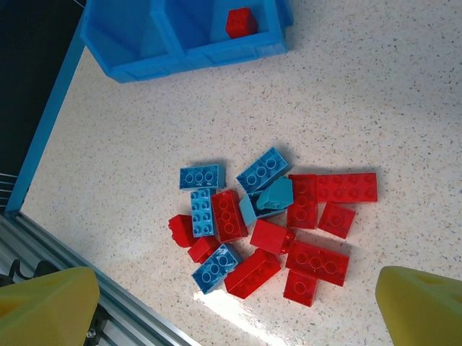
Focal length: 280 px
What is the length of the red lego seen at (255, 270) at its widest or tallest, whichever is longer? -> Around 6.9 cm.
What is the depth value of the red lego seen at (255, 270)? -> Around 32.5 cm.
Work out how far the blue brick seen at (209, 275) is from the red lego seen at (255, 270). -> Around 6.8 cm.
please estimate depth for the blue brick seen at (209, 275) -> Around 36.0 cm.
